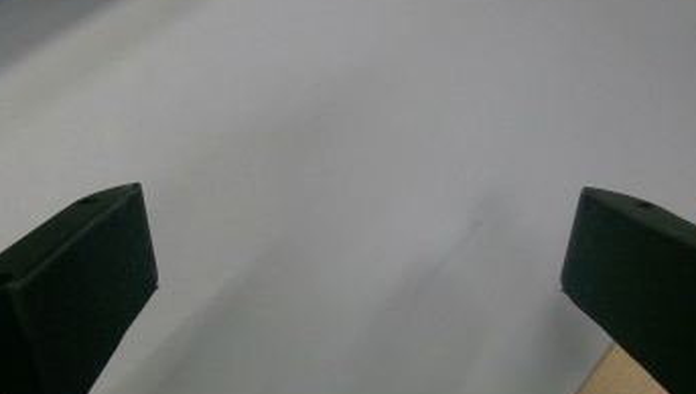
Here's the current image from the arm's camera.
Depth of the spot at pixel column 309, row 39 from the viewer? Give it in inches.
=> 6.6 in
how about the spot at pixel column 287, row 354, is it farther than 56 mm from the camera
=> yep
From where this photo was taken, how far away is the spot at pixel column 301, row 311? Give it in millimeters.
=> 120 mm
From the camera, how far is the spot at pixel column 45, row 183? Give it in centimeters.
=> 13.8 cm
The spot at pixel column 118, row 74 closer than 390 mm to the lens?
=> yep
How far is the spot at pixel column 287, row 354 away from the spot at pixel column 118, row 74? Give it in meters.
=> 0.119 m
